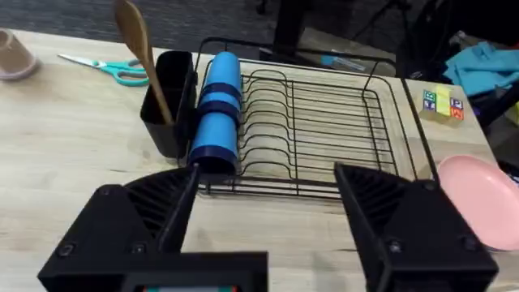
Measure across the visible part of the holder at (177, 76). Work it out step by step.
Real size ≈ 17.5 cm
Opposite edges: (166, 156), (170, 51)
Size in the image = √((170 − 166)² + (156 − 51)²) = 105 px
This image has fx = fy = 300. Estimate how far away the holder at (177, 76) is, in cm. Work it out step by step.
Distance = focal length × real size ÷ size in the image = 300 × 17.5 ÷ 105 = 50.0 cm
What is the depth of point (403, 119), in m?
0.652
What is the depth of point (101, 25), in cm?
199.8
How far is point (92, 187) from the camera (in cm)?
47.9
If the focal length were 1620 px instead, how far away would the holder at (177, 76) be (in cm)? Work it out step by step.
Distance = focal length × real size ÷ size in the image = 1620 × 17.5 ÷ 105 = 270.0 cm
